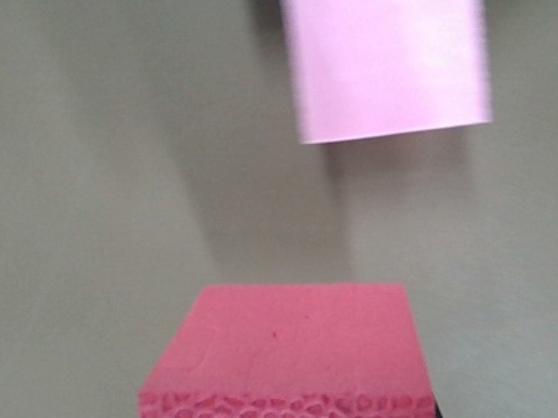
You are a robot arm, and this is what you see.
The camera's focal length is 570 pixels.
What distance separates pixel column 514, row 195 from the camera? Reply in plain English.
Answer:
The z-distance from the camera to pixel column 514, row 195 is 24.7 centimetres.
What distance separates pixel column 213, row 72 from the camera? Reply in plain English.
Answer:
The z-distance from the camera to pixel column 213, row 72 is 26.2 centimetres.
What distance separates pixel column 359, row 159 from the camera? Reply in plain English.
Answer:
The z-distance from the camera to pixel column 359, row 159 is 25.7 centimetres.
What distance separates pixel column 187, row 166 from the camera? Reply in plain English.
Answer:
The z-distance from the camera to pixel column 187, row 166 is 27.1 centimetres.
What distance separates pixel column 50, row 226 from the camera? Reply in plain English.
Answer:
The z-distance from the camera to pixel column 50, row 226 is 28.8 centimetres.
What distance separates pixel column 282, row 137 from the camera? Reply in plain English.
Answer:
The z-distance from the camera to pixel column 282, row 137 is 26.1 centimetres.
